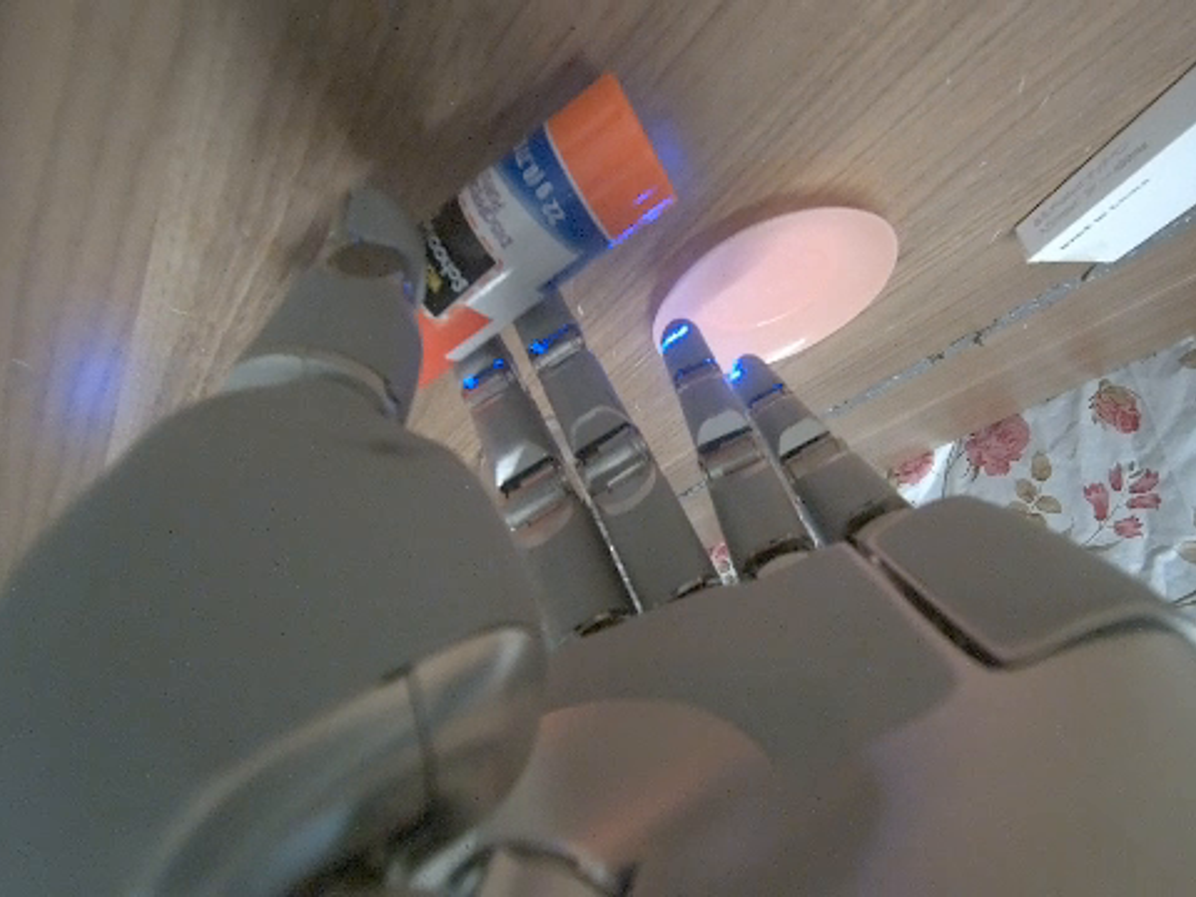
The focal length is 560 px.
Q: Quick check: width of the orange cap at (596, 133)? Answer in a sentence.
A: That'd be about 1.7cm.
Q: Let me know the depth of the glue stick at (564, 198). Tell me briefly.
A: Close to 11.1cm.
